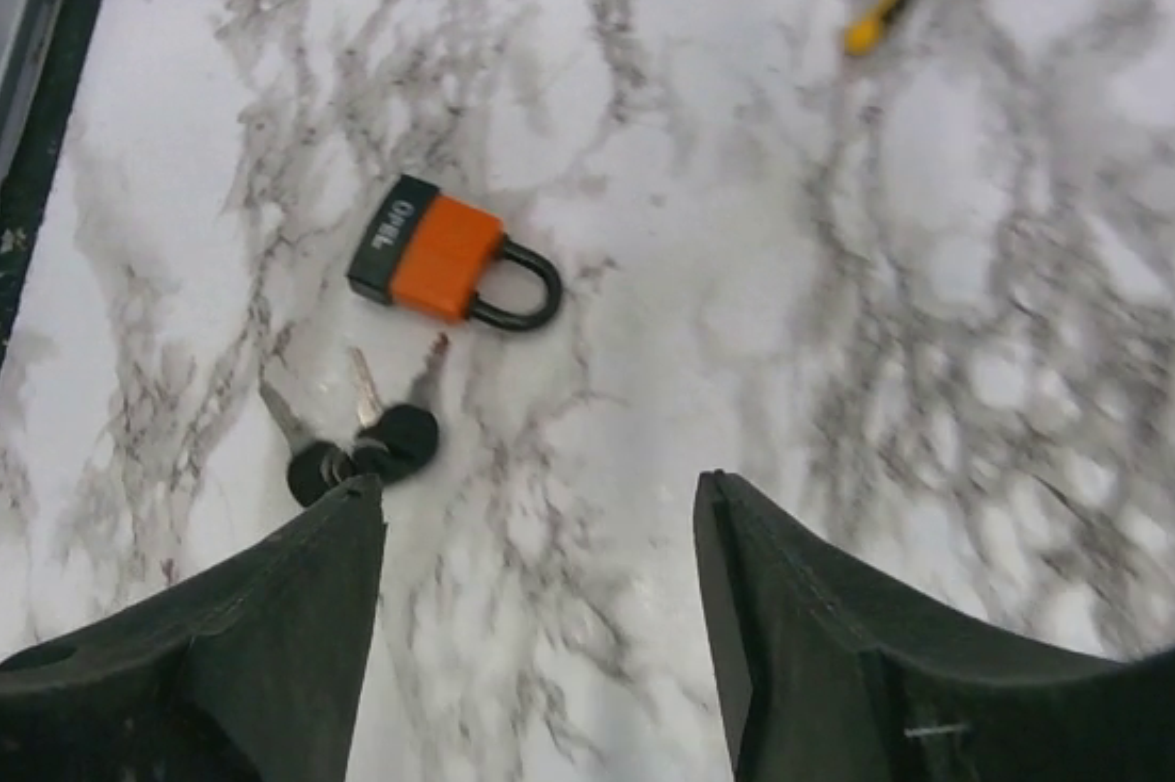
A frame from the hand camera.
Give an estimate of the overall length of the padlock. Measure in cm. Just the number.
7.0
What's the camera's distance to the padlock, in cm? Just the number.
29.1
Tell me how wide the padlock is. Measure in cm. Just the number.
4.2
